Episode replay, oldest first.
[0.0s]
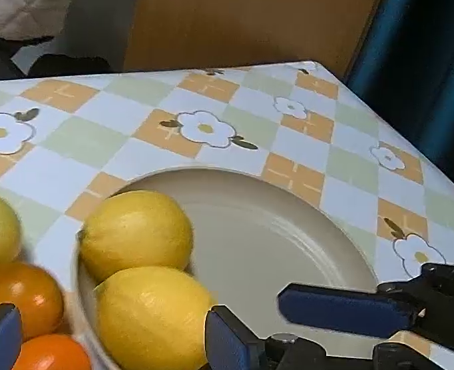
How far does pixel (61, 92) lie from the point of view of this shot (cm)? 42.2 cm
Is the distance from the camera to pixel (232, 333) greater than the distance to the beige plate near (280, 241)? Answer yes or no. no
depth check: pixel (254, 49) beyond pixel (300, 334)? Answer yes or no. yes
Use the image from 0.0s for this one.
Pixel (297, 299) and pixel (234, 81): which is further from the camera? pixel (234, 81)
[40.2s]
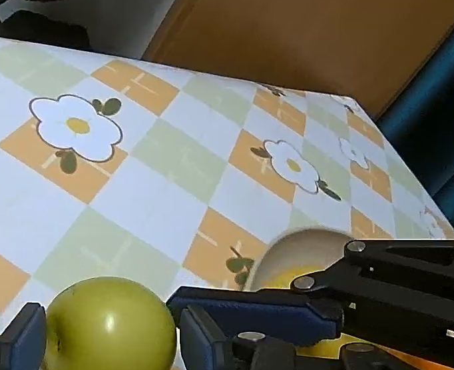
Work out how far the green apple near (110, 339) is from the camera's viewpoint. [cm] 14.5 cm
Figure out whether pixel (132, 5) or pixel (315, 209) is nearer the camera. pixel (315, 209)
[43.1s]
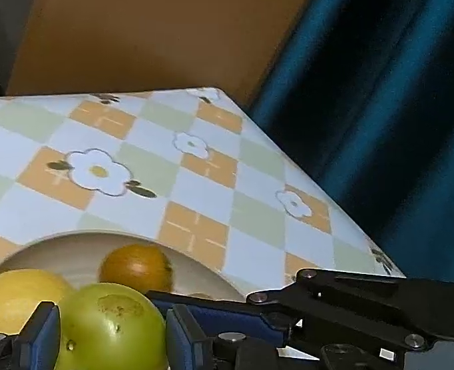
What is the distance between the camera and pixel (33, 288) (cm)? 20.3 cm
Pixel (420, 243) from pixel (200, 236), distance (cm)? 35.2 cm
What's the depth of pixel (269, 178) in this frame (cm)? 50.5 cm
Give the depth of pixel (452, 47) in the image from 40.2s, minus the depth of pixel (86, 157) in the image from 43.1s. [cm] 20.6 cm
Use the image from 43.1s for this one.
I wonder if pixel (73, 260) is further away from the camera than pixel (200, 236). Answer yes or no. no
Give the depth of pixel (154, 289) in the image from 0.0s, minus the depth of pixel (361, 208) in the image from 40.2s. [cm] -18.7 cm
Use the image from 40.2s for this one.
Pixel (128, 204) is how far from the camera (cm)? 25.1 cm
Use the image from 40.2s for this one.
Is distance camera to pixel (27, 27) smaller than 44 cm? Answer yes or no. no
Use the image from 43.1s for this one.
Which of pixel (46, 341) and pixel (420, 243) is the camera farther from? pixel (420, 243)
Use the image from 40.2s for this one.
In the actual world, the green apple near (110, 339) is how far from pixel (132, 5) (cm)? 108.4 cm
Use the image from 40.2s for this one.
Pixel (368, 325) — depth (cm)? 15.4 cm
